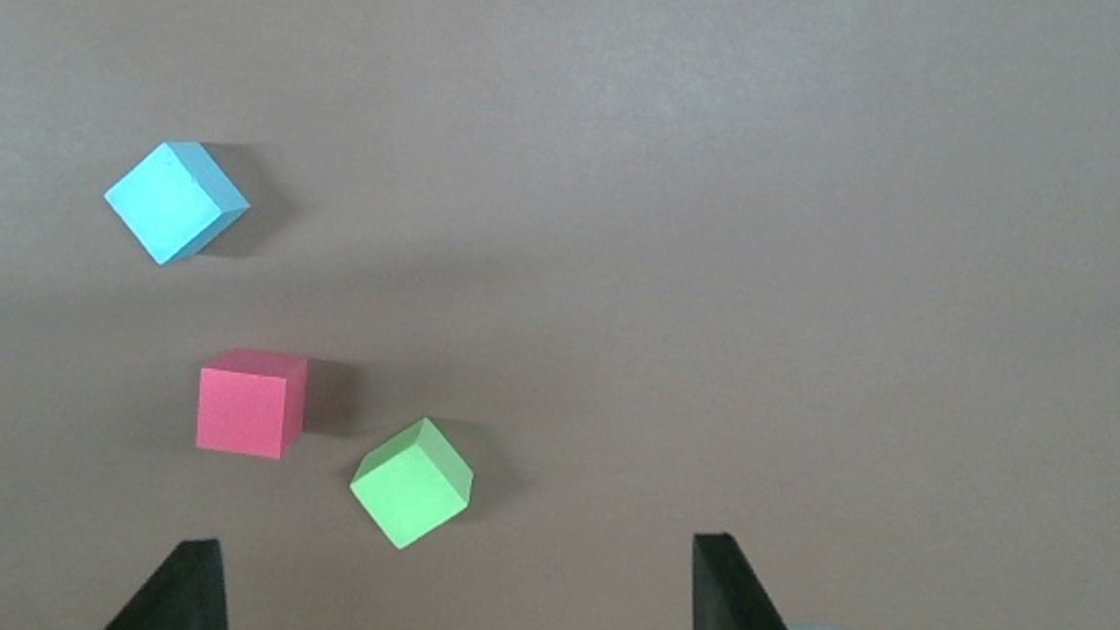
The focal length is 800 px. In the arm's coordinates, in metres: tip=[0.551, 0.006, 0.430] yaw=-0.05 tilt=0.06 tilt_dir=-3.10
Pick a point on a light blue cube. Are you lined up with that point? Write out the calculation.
Light blue cube: pixel (176, 202)
Going straight down, the gripper lands at: (526, 266)
Gap right in the image ≈ -0.232 m
Gap up in the image ≈ 0.052 m
Image right, in the arm's axes = (cos(yaw), sin(yaw)) = (cos(-0.05), sin(-0.05)) = (0.999, -0.050)
Image up, in the arm's axes = (-sin(yaw), cos(yaw)) = (0.050, 0.999)
Move = gap right × image right + gap up × image up = -0.232 × (0.999, -0.050) + 0.052 × (0.050, 0.999) = (-0.229, 0.064) m
Goal = tip + move = (0.551, 0.006) + (-0.229, 0.064) = (0.322, 0.070) m
Distance to move = √((-0.229)² + 0.064²) = 0.238 m
Lined up (within 0.02 m)? 0.238 ≥ 0.02, so no
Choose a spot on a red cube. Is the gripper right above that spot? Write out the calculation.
Red cube: pixel (250, 402)
Going straight down, the gripper lands at: (526, 266)
Gap right in the image ≈ -0.192 m
Gap up in the image ≈ -0.088 m
Image right, in the arm's axes = (cos(yaw), sin(yaw)) = (cos(-0.05), sin(-0.05)) = (0.999, -0.050)
Image up, in the arm's axes = (-sin(yaw), cos(yaw)) = (0.050, 0.999)
Move = gap right × image right + gap up × image up = -0.192 × (0.999, -0.050) + (-0.088) × (0.050, 0.999) = (-0.196, -0.078) m
Goal = tip + move = (0.551, 0.006) + (-0.196, -0.078) = (0.355, -0.072) m
Distance to move = √((-0.196)² + (-0.078)²) = 0.211 m
Lined up (within 0.02 m)? 0.211 ≥ 0.02, so no
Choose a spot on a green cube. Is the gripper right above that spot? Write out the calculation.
Green cube: pixel (410, 482)
Going straight down, the gripper lands at: (526, 266)
Gap right in the image ≈ -0.080 m
Gap up in the image ≈ -0.144 m
Image right, in the arm's axes = (cos(yaw), sin(yaw)) = (cos(-0.05), sin(-0.05)) = (0.999, -0.050)
Image up, in the arm's axes = (-sin(yaw), cos(yaw)) = (0.050, 0.999)
Move = gap right × image right + gap up × image up = -0.080 × (0.999, -0.050) + (-0.144) × (0.050, 0.999) = (-0.087, -0.140) m
Goal = tip + move = (0.551, 0.006) + (-0.087, -0.140) = (0.464, -0.134) m
Distance to move = √((-0.087)² + (-0.140)²) = 0.165 m
Lined up (within 0.02 m)? 0.165 ≥ 0.02, so no
